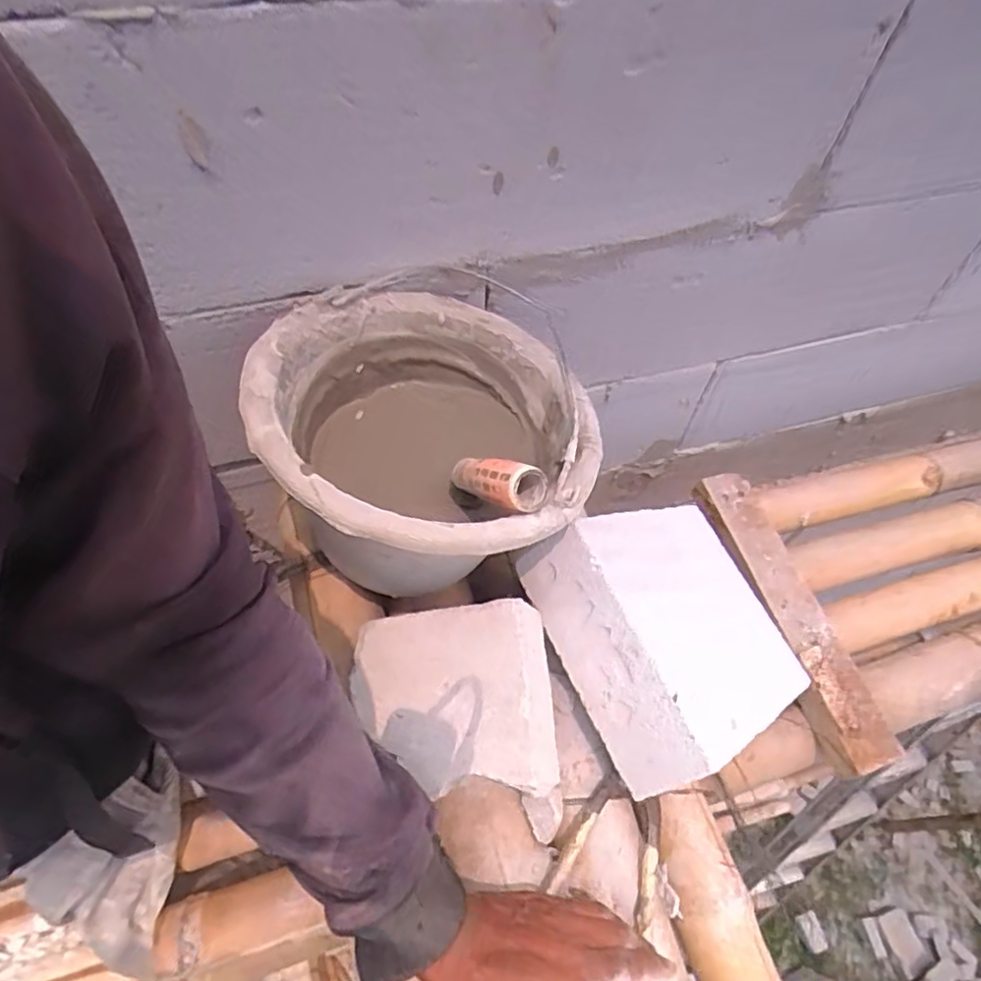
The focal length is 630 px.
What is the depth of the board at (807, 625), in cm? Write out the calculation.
Edges: (713, 475), (873, 770)
Actual size ≈ 33.7 cm
Size in the image = √((873 − 713)² + (770 − 475)²) = 336 px
Distance = focal length × actual size ÷ size in the image = 630 × 33.7 ÷ 336 = 63.2 cm
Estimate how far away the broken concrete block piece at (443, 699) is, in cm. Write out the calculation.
Edges: (351, 697), (553, 697)
Actual size ≈ 14.7 cm
Size in the image = 553 − 351 = 202 px
Distance = focal length × actual size ÷ size in the image = 630 × 14.7 ÷ 202 = 45.8 cm
